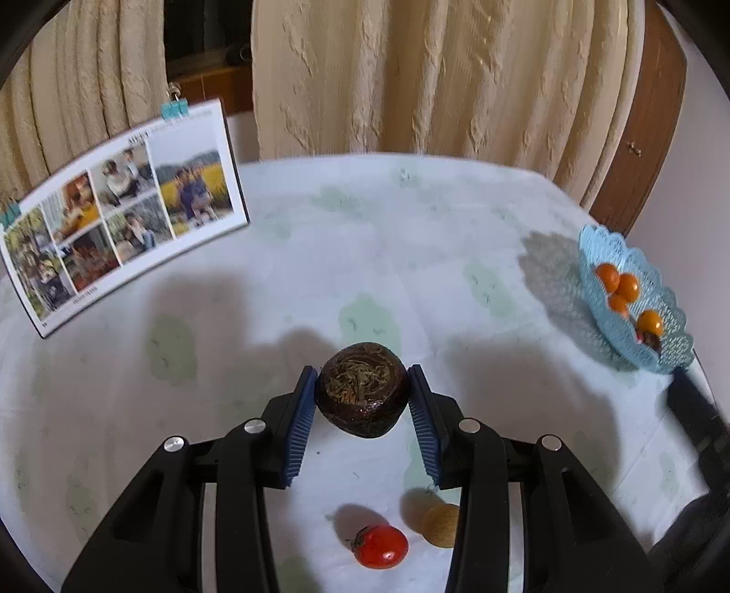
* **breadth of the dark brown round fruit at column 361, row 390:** 3.8 centimetres.
